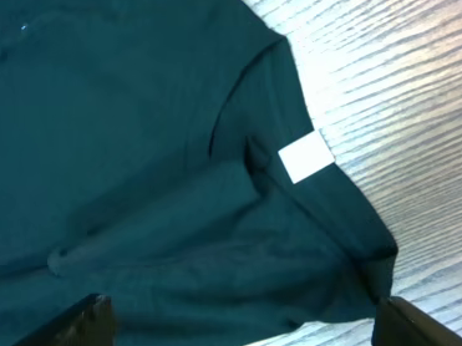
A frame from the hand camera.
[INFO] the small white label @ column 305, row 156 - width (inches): 1.4
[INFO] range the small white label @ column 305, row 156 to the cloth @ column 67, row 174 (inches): 8.0
